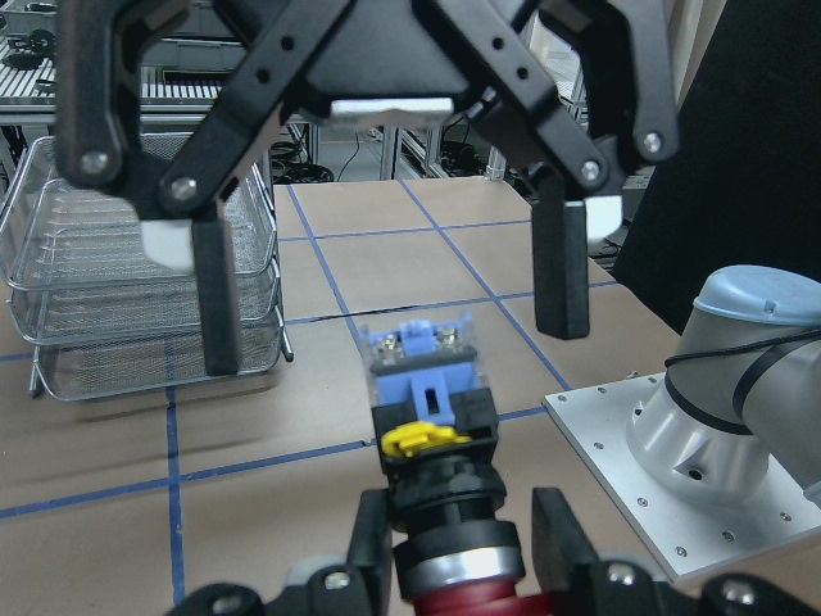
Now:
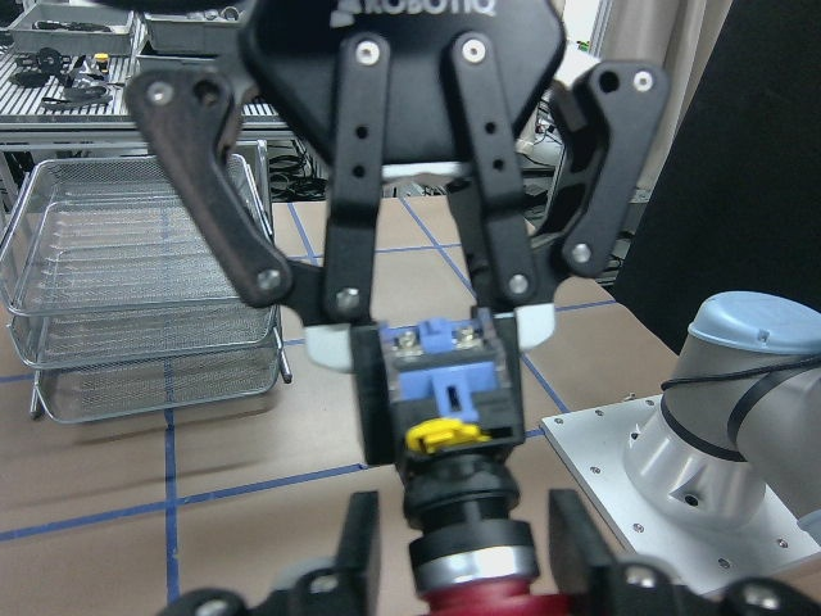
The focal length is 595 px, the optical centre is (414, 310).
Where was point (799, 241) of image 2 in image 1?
[799, 223]
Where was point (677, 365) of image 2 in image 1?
[682, 340]
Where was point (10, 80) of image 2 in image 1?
[3, 62]
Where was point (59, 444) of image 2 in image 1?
[60, 422]
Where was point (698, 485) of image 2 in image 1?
[702, 459]
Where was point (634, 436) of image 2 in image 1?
[637, 413]
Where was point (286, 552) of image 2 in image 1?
[291, 527]
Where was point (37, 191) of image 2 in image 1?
[35, 168]
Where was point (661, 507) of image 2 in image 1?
[664, 482]
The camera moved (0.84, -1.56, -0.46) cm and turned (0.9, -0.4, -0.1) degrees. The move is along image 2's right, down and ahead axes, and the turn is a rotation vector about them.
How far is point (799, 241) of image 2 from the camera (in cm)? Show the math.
In image 1: (799, 223)
Lens distortion: small
With the camera's turn undone = (799, 223) rotated by (-0.9, 0.4, 0.1) degrees = (804, 233)
Disparity in y = 233 − 241 = -8 px, too small to triangulate
Depth ≈ 118.6 cm
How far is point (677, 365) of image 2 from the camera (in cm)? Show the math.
In image 1: (682, 340)
Lens distortion: small
With the camera's turn undone = (682, 340) rotated by (-0.9, 0.4, 0.1) degrees = (687, 350)
Disparity in y = 350 − 365 = -15 px
Pixels from centre = 350 − 310 = 40 px
Depth = (focal length × move down − pixels from centre × move ahead) ÷ disparity = (595 × (-1.56) − 40 × (-0.46)) ÷ (-15) = (-928.2 − (-18.4)) ÷ (-15) = -909.8 ÷ (-15) = 60.7 cm
